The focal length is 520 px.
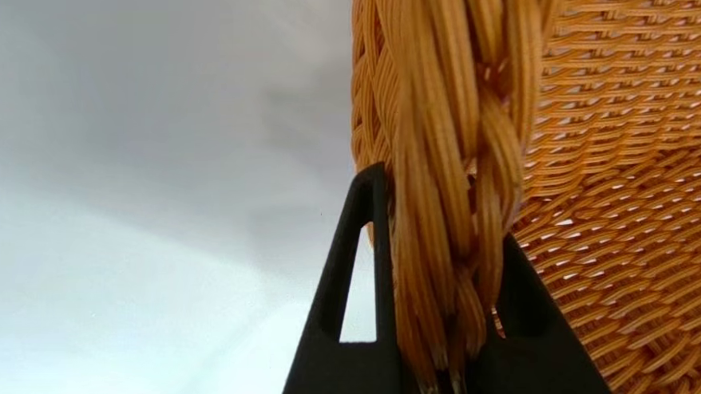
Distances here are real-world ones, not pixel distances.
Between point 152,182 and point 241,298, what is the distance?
0.08 meters

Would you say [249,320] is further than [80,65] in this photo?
Yes

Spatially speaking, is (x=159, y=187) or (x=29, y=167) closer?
(x=29, y=167)

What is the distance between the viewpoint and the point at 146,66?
180mm

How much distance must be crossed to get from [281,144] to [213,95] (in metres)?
0.04

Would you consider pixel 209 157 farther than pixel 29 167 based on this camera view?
Yes

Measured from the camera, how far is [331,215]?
0.839ft

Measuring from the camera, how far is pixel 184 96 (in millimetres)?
191

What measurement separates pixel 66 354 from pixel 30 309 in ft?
0.11

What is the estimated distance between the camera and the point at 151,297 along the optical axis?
235mm

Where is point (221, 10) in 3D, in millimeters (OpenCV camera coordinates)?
(-44, -64, 180)

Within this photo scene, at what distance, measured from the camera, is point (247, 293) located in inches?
10.25

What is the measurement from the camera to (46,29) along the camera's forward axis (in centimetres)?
16.2

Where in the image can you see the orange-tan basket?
(661,147)

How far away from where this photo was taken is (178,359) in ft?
0.87

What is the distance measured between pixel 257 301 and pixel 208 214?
6.3cm

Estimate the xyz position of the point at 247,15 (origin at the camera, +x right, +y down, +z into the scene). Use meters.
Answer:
(-0.036, -0.064, 0.184)

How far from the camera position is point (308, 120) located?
22.0 centimetres
